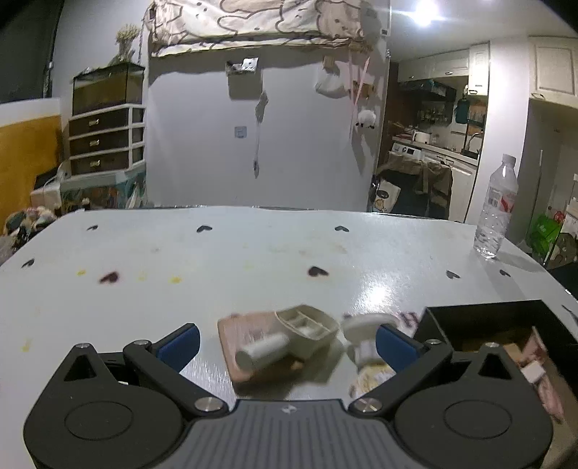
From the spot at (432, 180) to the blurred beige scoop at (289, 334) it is 129.4 cm.
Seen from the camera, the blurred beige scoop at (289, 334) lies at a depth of 21.3 cm.
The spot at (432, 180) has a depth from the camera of 117.5 cm.
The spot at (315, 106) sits 106.7 cm from the camera.
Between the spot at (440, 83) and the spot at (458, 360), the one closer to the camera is the spot at (458, 360).
